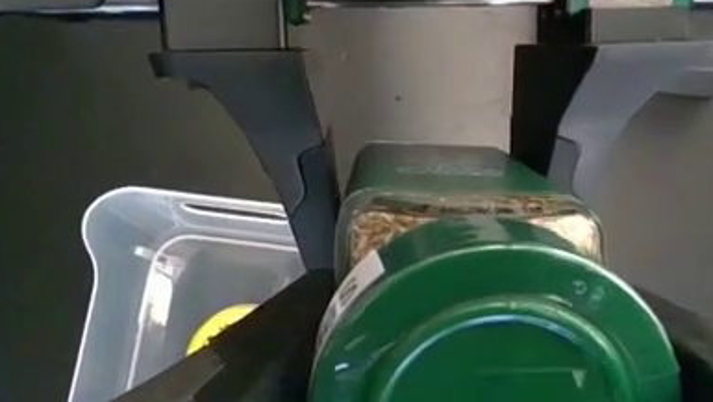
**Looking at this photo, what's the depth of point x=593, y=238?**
about 3.8 inches

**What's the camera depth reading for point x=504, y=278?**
about 2.7 inches

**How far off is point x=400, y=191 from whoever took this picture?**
about 4.1 inches

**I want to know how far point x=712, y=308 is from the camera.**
about 14.5 inches

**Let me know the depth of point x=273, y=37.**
about 4.7 inches

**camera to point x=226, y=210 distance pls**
about 12.9 inches

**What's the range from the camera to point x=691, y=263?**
about 14.8 inches

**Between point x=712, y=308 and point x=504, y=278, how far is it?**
about 14.6 inches

